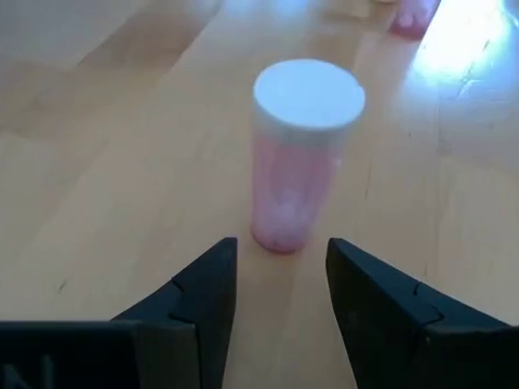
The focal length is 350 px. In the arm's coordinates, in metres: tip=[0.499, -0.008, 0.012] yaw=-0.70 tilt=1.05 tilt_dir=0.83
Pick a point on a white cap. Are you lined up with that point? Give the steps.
White cap: at (309, 94)
Going straight down, the gripper lands at: (277, 277)
Offset right in the picture ≈ 0.000 m
Offset up in the picture ≈ 0.016 m
Picture right, in the arm's axes = (cos(yaw), sin(yaw)) = (cos(-0.70), sin(-0.70)) = (0.765, -0.644)
Picture up, in the arm's axes = (-sin(yaw), cos(yaw)) = (0.644, 0.765)
Move = offset right * picture right + offset up * picture up = 0.000 * (0.765, -0.644) + 0.016 * (0.644, 0.765) = (0.010, 0.012) m
Goal = tip + move = (0.499, -0.008) + (0.010, 0.012) = (0.509, 0.004) m
Distance to move = sqrt(0.010^2 + 0.012^2) = 0.016 m
Lined up (within 0.02 m)? 0.016 < 0.02, so yes
